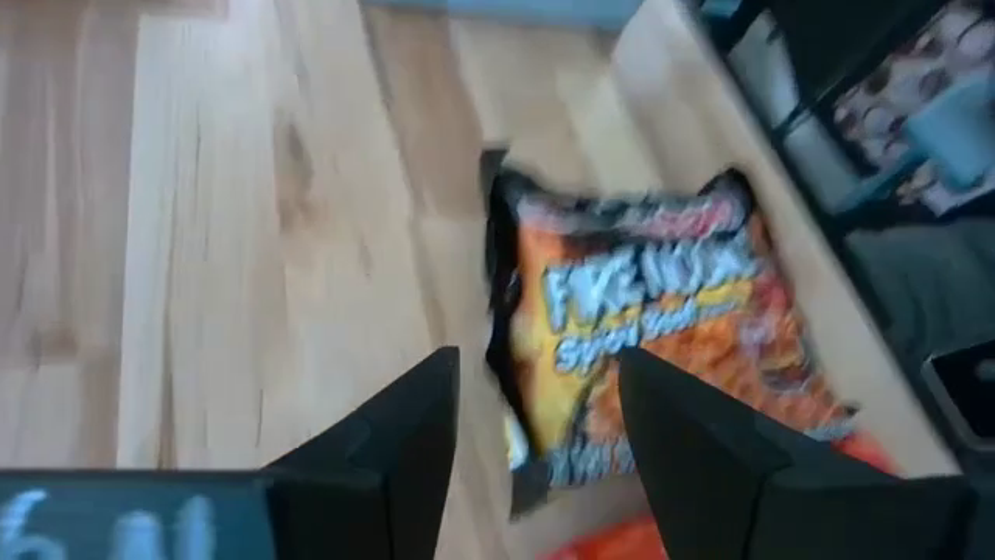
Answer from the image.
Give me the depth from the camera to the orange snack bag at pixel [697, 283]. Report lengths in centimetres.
about 17.8 centimeters

